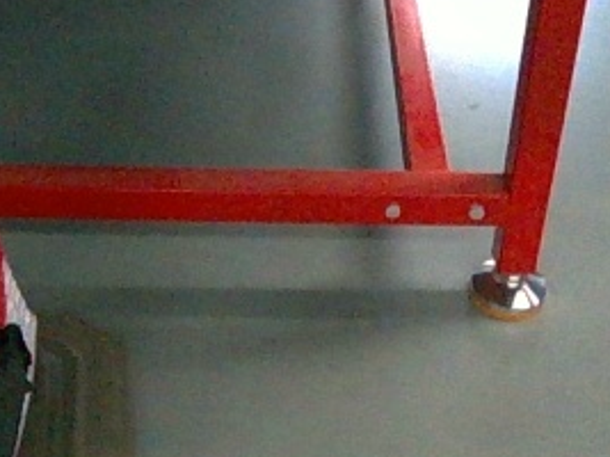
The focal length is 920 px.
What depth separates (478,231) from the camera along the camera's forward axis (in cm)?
105.6

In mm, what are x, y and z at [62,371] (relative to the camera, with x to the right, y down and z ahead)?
(-217, 127, 834)

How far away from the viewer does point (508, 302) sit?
0.935 meters

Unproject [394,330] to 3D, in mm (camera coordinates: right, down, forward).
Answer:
(89, 100, 927)

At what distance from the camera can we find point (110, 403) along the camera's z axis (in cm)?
80.8

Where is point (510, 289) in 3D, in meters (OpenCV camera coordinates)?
(0.208, 0.060, 0.936)

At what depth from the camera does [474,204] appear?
2.855ft

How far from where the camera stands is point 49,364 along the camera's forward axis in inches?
33.00

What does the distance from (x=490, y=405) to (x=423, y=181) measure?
21.6cm

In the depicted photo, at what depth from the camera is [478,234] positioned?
3.452 ft

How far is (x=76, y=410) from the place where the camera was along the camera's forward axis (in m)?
0.797

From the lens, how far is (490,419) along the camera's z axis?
2.748ft

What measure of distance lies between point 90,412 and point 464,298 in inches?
15.63

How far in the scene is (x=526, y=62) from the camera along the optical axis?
0.797 metres
